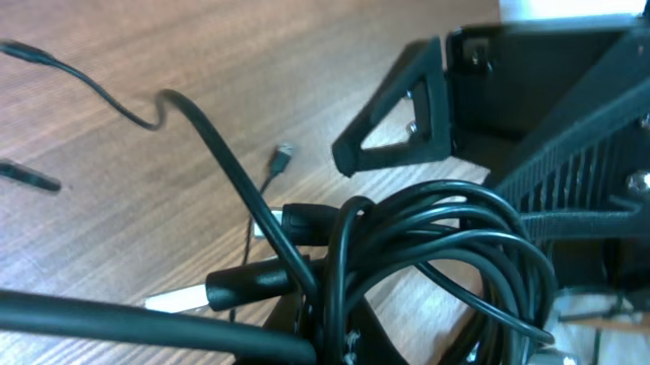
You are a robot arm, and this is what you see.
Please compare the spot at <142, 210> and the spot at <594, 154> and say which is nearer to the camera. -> The spot at <594, 154>
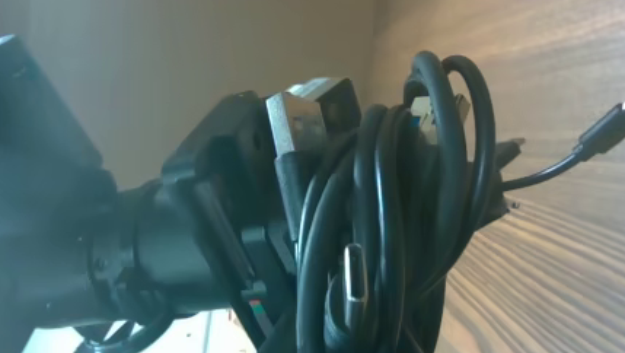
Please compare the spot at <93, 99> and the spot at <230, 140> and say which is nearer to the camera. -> The spot at <230, 140>
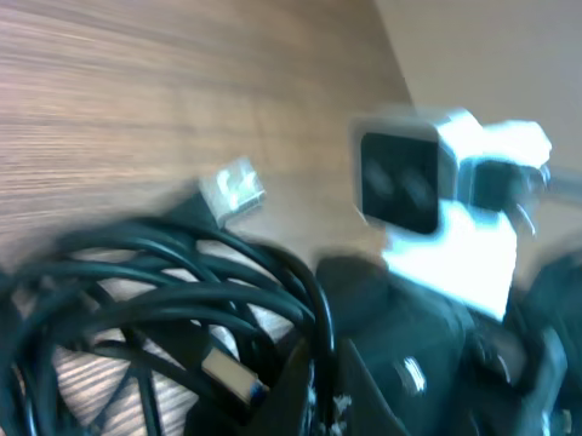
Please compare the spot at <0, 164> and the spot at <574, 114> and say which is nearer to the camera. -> The spot at <0, 164>
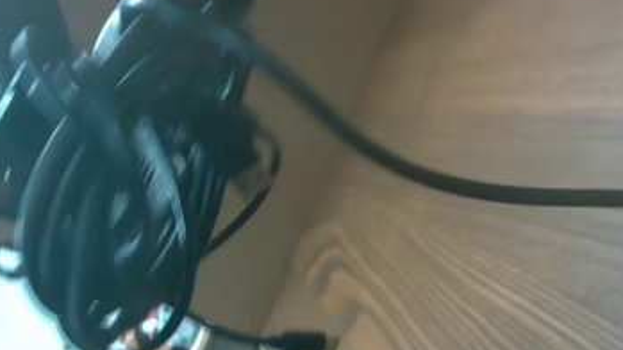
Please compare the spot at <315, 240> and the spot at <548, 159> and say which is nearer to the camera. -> The spot at <548, 159>
